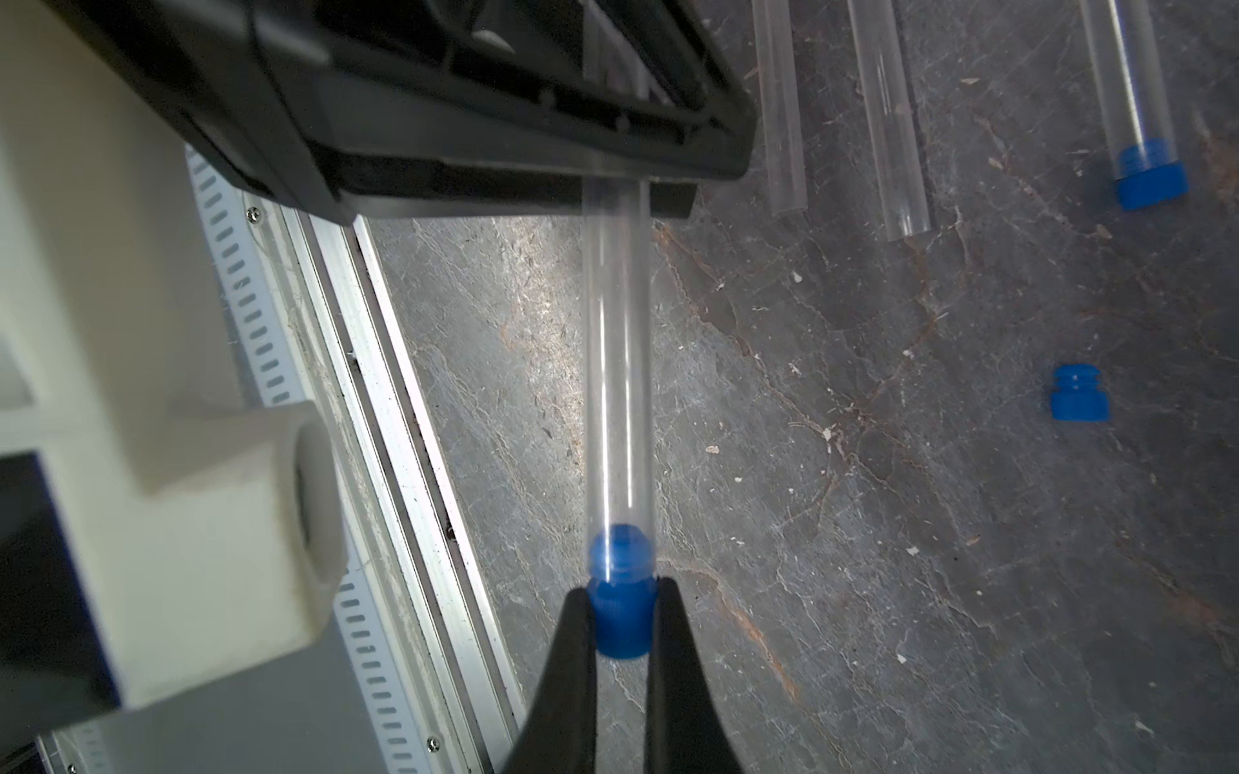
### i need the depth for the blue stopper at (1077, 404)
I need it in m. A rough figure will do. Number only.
0.17

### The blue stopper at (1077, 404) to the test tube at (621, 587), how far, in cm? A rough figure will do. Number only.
20

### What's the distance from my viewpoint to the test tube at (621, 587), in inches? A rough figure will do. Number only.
3

